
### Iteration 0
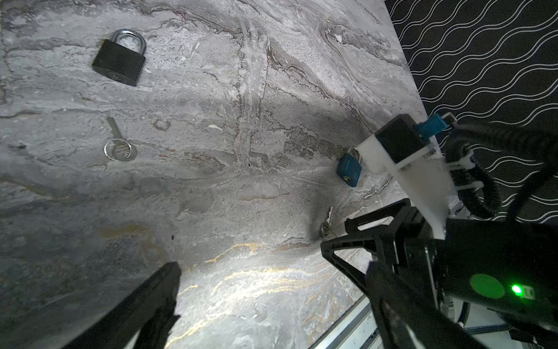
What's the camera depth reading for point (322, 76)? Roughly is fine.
334 millimeters

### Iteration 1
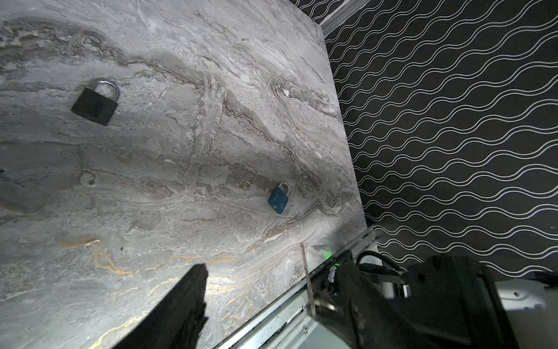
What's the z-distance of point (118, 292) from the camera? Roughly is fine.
210 millimeters
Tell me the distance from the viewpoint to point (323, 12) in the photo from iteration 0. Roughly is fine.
386 millimeters

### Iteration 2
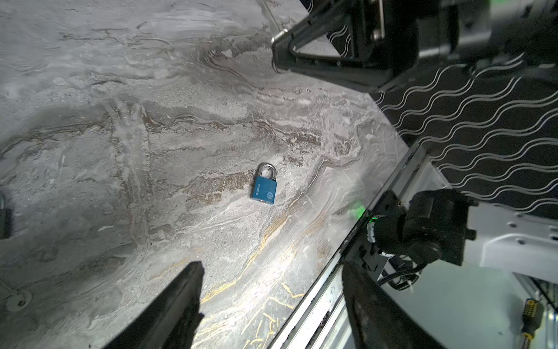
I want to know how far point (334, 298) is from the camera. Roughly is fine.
314 millimeters

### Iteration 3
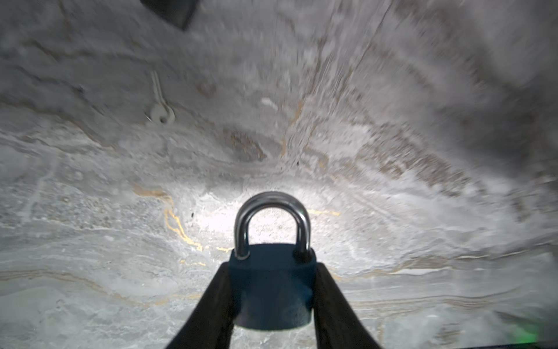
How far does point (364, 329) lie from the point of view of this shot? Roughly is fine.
61 millimeters

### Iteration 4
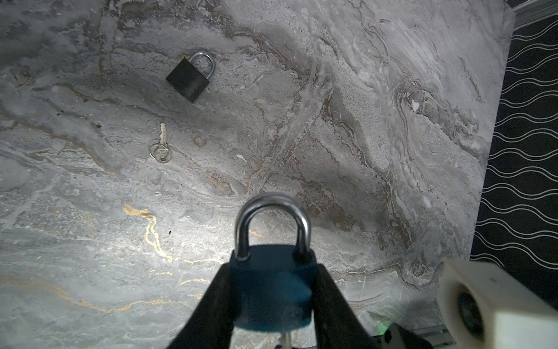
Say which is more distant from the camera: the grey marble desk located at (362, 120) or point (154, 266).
the grey marble desk located at (362, 120)
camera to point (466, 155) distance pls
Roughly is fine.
429 millimeters
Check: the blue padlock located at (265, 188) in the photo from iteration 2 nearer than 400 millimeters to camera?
yes
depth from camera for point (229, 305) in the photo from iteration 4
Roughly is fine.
81 millimeters
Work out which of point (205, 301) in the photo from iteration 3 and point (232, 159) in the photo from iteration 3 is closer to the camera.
point (205, 301) in the photo from iteration 3
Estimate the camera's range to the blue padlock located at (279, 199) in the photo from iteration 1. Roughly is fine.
384 millimeters
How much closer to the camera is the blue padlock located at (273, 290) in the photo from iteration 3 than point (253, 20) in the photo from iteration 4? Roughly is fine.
154 millimeters
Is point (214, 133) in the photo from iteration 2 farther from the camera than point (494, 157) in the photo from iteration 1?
no
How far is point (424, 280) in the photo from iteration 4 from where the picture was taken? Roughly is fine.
396 millimeters
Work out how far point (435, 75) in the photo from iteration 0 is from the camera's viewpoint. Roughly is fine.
542 millimeters
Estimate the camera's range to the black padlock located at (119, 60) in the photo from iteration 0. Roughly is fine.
172 millimeters
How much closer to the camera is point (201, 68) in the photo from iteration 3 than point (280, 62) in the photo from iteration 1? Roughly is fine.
355 millimeters
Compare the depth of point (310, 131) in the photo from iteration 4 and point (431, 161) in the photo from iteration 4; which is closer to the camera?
point (310, 131) in the photo from iteration 4
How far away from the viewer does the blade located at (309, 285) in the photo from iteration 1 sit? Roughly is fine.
401 millimeters
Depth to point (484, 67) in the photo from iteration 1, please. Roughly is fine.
472 millimeters
